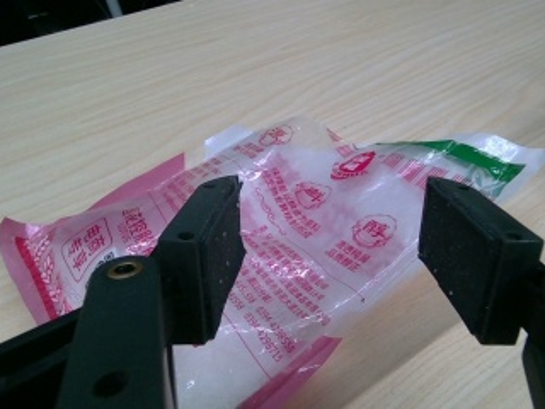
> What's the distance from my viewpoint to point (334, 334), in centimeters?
13.9 cm.
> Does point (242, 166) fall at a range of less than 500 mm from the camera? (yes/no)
Yes.
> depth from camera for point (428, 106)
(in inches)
10.5 in.
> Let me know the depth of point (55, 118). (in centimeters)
29.8 cm.
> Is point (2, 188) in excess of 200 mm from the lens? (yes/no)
Yes.
